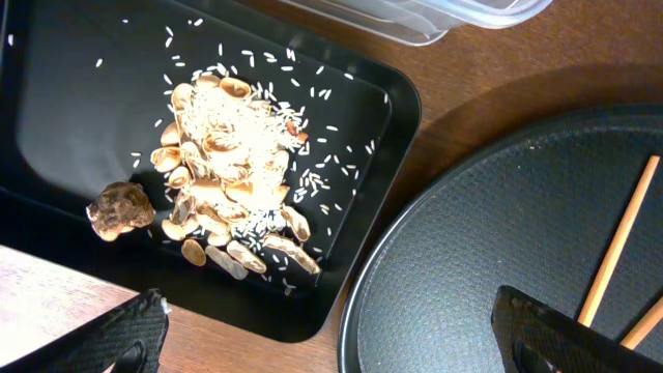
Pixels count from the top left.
the big round black tray at pixel 487,238 offset left or right of the gripper:
right by 11 centimetres
jaw alignment to the flat black tray at pixel 62,123:
left by 19 centimetres / up by 1 centimetre
approach-axis distance from the jaw tips to the big round black tray at pixel 487,238:
13 centimetres
forward gripper travel left to the flat black tray at pixel 62,123:
16 centimetres
